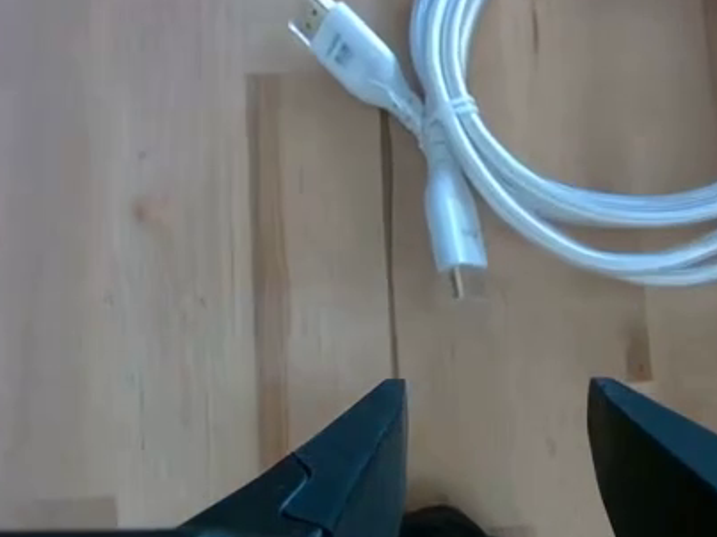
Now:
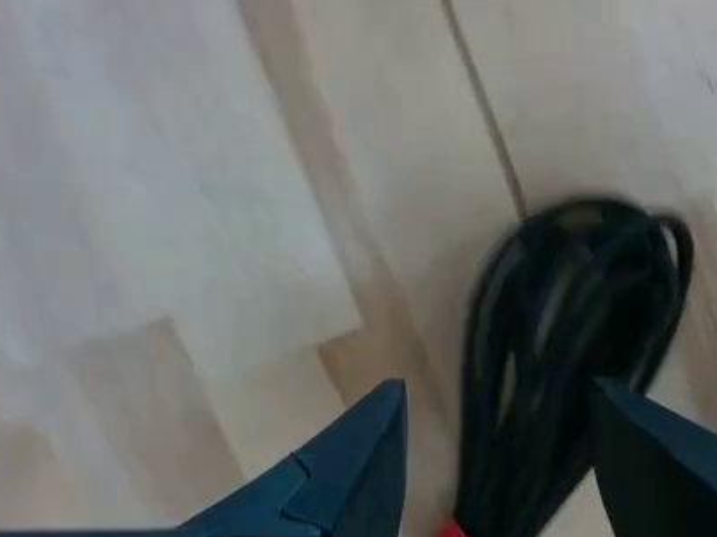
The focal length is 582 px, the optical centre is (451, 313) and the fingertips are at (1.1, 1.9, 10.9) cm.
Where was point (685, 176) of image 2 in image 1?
[522, 510]
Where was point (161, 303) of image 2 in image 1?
[111, 483]
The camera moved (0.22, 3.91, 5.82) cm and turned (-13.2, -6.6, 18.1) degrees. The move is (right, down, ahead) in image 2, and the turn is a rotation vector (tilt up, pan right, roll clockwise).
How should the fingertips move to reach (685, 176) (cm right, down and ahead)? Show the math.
In image 1: (522, 510)
Lens distortion: small
Without the rotation = (522, 510) rotated by (13.2, 6.6, -18.1) degrees = (622, 333)
Shift in y = 333 - 176 = 157 px
Pixels from centre = 333 - 313 = 20 px
Depth = (focal length * move down - pixels from centre * move ahead) / shift = (582 * 3.91 - 20 * 5.82) / 157 = (2275.62 - 116.4) / 157 = 2159.22 / 157 = 13.8 cm
Right of the camera = (x - centre x) * depth / focal length = (685 - 451) * 13.8 / 582 = 5.5 cm
Down from the camera = (y - centre y) * depth / focal length = (176 - 313) * 13.8 / 582 = -3.2 cm
From the fingertips = (right, down, depth) - fingertips = (5.5, -3.2, 13.8) - (1.1, 1.9, 10.9) = (4.4, -5.1, 2.9) cm
Would closing now pinch that exact spot? no
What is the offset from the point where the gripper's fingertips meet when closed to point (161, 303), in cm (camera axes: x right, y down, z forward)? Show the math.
In image 1: (111, 483)
Lens distortion: small
Without the rotation = (111, 483) rotated by (13.2, 6.6, -18.1) degrees = (251, 417)
Shift in y = 417 - 303 = 114 px
Pixels from centre = 417 - 313 = 104 px
Depth = (focal length * move down - pixels from centre * move ahead) / shift = (582 * 3.91 - 104 * 5.82) / 114 = (2275.62 - 605.28) / 114 = 1670.34 / 114 = 14.7 cm
Right of the camera = (x - centre x) * depth / focal length = (161 - 451) * 14.7 / 582 = -7.3 cm
Down from the camera = (y - centre y) * depth / focal length = (303 - 313) * 14.7 / 582 = -0.3 cm
From the fingertips = (right, down, depth) - fingertips = (-7.3, -0.3, 14.7) - (1.1, 1.9, 10.9) = (-8.4, -2.2, 3.8) cm
Would closing now pinch that exact spot? no
